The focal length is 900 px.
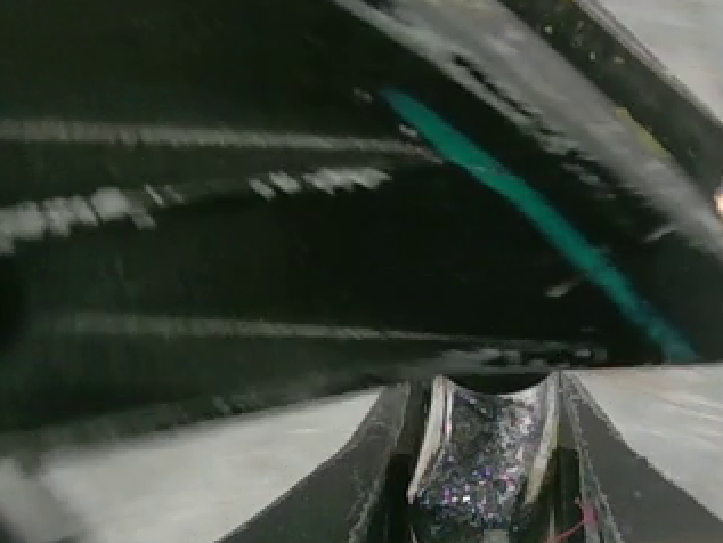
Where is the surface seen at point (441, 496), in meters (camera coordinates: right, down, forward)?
(0.009, 0.024, 0.095)

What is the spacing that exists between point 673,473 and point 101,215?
0.393 metres

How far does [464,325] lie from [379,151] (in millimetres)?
20

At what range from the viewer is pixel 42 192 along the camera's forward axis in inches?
2.79

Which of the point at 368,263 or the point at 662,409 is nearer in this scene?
the point at 368,263

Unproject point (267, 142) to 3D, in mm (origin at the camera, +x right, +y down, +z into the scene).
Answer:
(-7, -10, 69)

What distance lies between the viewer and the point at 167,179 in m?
0.070

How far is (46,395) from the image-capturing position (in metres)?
0.082

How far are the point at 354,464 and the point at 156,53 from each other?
0.179 feet

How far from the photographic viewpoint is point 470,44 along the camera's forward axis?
0.212 feet

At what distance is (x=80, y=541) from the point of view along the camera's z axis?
49.1 centimetres

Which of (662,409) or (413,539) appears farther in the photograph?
(662,409)

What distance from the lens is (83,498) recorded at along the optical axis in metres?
0.502

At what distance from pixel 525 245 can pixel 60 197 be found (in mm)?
37

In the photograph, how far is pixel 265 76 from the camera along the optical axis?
0.066 metres

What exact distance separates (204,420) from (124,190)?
0.025 m

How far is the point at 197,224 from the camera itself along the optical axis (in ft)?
0.238

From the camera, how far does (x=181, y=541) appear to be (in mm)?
472

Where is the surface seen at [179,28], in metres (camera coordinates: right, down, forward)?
(-0.012, -0.017, 0.064)

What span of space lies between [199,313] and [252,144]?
1.7cm
